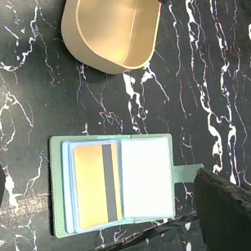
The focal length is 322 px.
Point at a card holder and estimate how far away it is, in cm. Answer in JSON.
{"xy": [60, 189], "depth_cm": 33.0}
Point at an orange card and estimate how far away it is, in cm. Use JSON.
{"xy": [89, 184], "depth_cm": 34.2}
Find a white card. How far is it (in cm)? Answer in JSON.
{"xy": [147, 178], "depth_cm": 38.1}
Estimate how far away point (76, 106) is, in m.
0.352
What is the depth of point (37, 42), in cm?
33.1
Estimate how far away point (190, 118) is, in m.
0.448
